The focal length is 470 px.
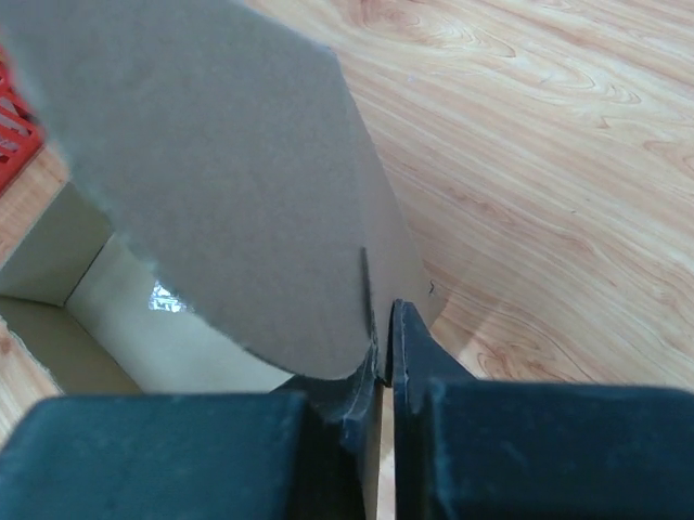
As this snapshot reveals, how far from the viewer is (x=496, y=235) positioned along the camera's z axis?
0.996 feet

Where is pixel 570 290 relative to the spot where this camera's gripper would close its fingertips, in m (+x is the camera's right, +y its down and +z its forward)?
(0.132, 0.002, 0.127)

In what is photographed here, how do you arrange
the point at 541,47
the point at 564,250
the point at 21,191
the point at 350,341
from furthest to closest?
1. the point at 21,191
2. the point at 541,47
3. the point at 564,250
4. the point at 350,341

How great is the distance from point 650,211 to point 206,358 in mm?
321

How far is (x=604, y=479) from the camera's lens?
0.03 metres

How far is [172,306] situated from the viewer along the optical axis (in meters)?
0.38

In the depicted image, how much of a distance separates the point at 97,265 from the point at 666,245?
1.438ft

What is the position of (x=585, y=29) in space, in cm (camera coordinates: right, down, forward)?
(17.3, -16.8, 32.1)

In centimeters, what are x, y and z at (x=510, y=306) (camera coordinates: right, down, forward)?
(10.4, 2.9, 28.7)

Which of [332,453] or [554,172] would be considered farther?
[554,172]

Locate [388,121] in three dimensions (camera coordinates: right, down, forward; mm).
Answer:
(33, -107, 359)

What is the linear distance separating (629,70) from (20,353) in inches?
21.08

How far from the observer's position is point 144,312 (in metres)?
0.39

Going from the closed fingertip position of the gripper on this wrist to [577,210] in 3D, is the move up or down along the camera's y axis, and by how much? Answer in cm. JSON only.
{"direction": "up", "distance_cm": 4.9}

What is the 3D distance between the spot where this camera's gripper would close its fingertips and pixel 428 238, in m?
0.18

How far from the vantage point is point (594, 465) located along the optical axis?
2.9cm

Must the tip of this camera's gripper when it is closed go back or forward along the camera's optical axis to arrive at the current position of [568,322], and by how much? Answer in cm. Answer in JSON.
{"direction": "forward", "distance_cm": 12.3}

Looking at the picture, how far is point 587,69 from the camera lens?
31.2cm

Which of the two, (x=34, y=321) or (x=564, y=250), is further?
(x=34, y=321)

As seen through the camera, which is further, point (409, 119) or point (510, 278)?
point (409, 119)

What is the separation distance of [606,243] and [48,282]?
16.52 inches

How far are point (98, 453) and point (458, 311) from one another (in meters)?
0.28

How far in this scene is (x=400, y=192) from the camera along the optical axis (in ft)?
1.10

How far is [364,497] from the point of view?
0.07 metres

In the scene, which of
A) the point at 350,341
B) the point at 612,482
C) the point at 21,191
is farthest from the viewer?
the point at 21,191

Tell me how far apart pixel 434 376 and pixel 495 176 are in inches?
10.19

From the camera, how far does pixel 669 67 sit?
0.29m
